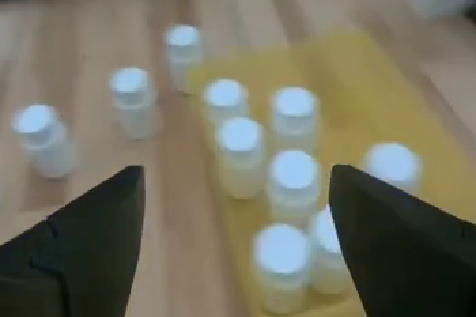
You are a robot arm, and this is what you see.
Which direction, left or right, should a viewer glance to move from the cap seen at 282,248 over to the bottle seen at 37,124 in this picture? left
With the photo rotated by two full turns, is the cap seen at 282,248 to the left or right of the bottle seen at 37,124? right
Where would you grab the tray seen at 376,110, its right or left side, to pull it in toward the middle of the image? left
